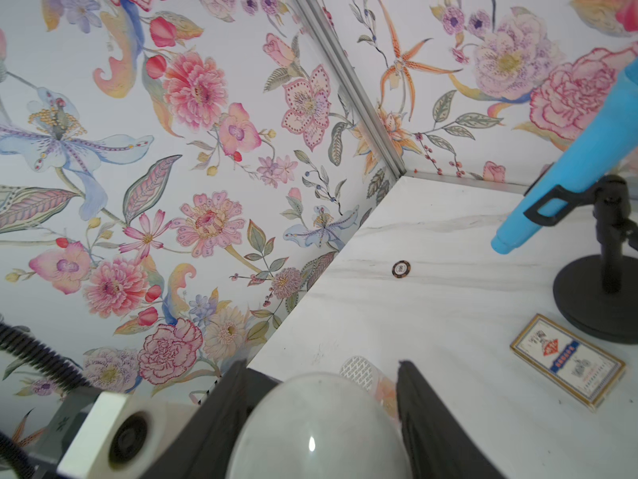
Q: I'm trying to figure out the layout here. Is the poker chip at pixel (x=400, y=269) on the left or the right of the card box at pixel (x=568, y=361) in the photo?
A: left
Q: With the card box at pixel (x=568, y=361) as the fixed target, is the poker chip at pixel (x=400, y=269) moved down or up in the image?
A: down
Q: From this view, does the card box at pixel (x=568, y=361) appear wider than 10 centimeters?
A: no
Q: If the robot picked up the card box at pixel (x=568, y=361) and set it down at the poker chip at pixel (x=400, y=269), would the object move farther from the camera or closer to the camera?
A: farther
